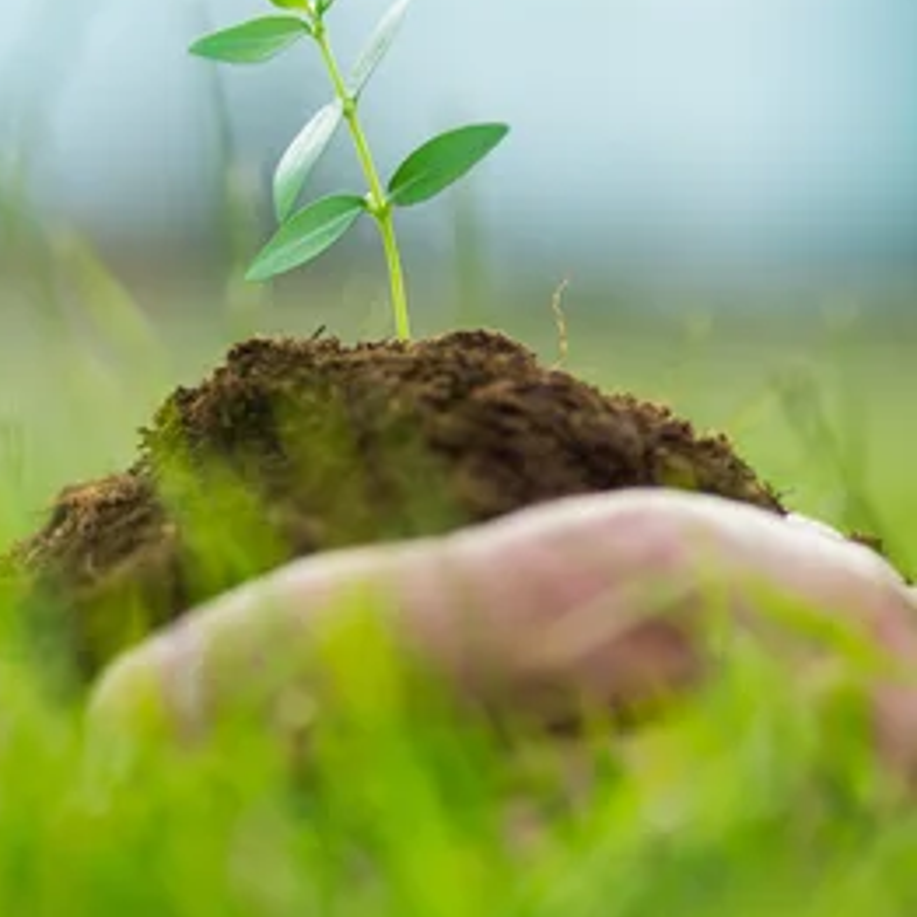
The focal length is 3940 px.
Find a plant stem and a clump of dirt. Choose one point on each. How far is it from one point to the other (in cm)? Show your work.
Plant stem: at (372, 187), depth ≈ 55.0 cm
Clump of dirt: at (327, 474), depth ≈ 50.2 cm
Gap in the image plane ≈ 4.2 cm
Depth gap = 55.0 − 50.2 = 4.8 cm
Total distance = √(gap in the image plane² + depth gap²) = √(4.2² + 4.8²) = 6.4 cm
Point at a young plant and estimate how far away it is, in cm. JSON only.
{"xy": [323, 127], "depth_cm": 53.9}
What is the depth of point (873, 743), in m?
0.443
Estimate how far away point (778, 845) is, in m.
0.430
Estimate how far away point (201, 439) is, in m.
0.523
